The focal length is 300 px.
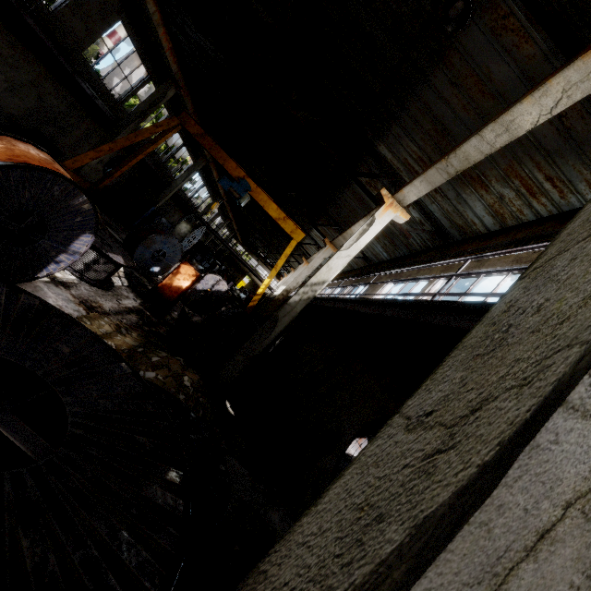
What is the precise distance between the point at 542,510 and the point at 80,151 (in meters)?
24.6

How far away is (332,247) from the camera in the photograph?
17.0m

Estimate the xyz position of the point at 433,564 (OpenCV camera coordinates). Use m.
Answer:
(0.34, 0.66, 0.72)

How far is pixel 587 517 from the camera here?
77 centimetres

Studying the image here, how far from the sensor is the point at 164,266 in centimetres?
1259

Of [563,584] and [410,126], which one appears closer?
[563,584]

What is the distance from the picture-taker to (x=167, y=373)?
19.0ft

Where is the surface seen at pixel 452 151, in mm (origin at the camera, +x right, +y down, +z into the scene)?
(3325, -3050, 6277)

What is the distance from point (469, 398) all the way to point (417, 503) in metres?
0.37

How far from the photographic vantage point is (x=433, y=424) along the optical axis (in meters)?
1.00

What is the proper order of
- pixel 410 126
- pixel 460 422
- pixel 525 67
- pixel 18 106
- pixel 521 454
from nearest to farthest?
pixel 521 454, pixel 460 422, pixel 525 67, pixel 410 126, pixel 18 106

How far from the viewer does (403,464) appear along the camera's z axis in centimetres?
97

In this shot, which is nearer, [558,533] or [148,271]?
[558,533]

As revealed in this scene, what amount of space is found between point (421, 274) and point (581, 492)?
11.4 m

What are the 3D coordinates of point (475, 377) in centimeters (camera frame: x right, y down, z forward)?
(62, 28, 102)

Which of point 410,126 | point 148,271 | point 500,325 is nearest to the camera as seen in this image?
point 500,325

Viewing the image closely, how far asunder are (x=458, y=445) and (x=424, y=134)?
999cm

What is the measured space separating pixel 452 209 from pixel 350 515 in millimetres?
11138

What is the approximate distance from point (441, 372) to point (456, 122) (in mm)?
8847

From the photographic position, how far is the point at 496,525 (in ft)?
2.43

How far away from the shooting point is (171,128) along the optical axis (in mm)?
16109

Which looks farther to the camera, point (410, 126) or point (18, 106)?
point (18, 106)

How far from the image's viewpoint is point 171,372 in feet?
19.2
